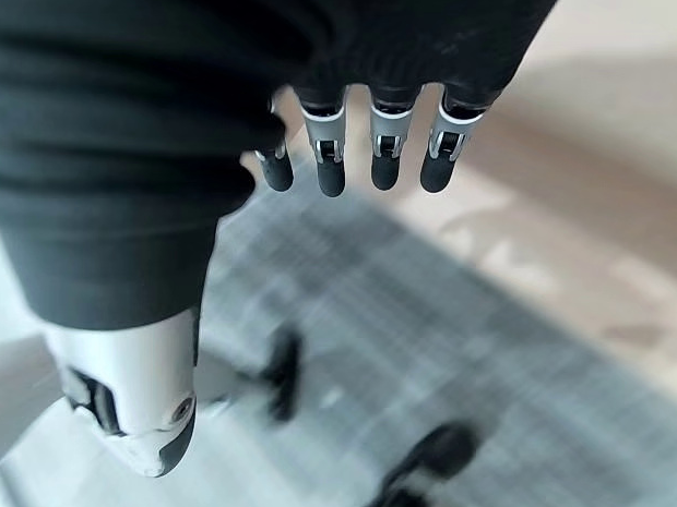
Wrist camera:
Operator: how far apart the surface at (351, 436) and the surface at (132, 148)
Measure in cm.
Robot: about 63.0 centimetres
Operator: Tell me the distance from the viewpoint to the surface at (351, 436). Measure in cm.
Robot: about 59.3 centimetres
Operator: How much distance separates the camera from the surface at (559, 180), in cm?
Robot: about 18.3 centimetres
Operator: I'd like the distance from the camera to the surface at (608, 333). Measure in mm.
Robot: about 183 millimetres
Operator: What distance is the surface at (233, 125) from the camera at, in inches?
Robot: about 2.5 inches
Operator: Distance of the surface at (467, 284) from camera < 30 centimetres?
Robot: no
